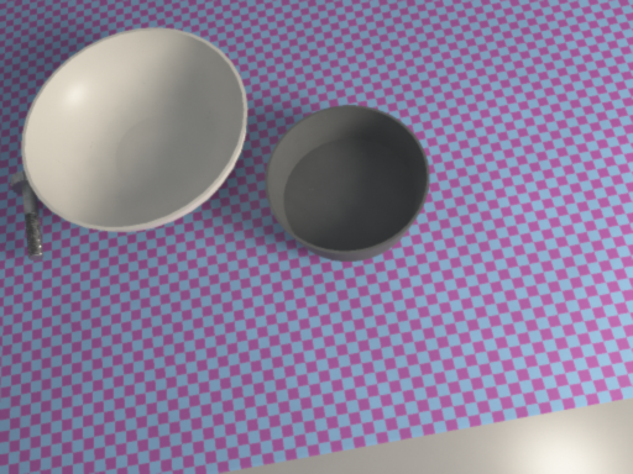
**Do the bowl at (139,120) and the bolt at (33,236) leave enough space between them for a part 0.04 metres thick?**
no

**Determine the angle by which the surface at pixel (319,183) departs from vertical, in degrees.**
90

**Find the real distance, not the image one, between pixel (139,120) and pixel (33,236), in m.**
0.14

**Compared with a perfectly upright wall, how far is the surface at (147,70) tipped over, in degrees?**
44

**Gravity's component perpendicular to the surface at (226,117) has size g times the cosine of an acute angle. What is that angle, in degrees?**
43

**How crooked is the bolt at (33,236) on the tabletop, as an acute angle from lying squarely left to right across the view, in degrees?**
74

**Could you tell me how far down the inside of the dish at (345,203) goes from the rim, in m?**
0.04

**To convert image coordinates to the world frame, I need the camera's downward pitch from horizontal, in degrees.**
69

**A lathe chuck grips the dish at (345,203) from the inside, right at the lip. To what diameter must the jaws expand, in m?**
0.13

